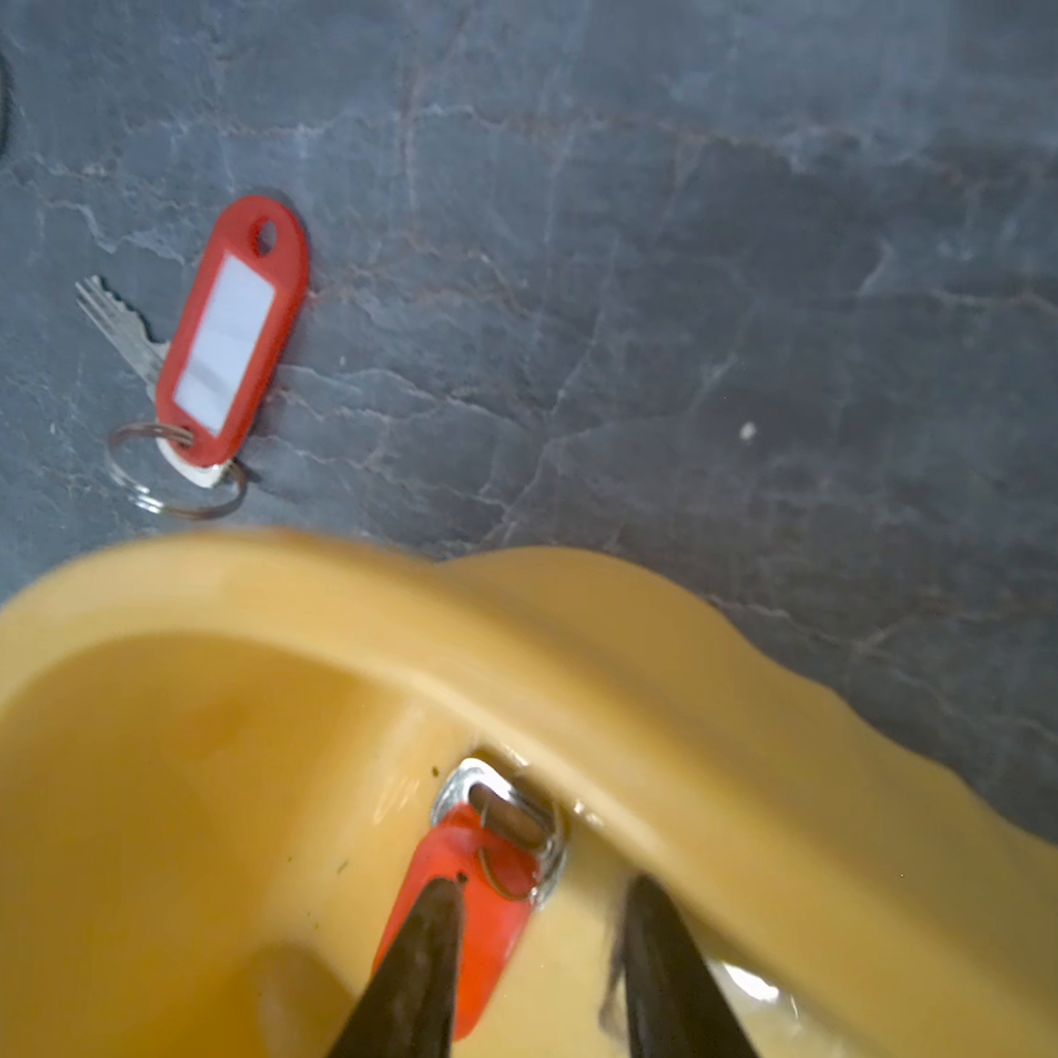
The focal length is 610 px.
With image x growing to the right, if the target is the red tag located at (x=458, y=851) and the gripper is at the red-tagged key located at (x=245, y=301), is the error (target x minus gripper x) positive or negative?
a) positive b) negative
a
Of the left or right border of the picture, which does the red-tagged key located at (x=245, y=301) sit nearer to?
a) left b) right
a
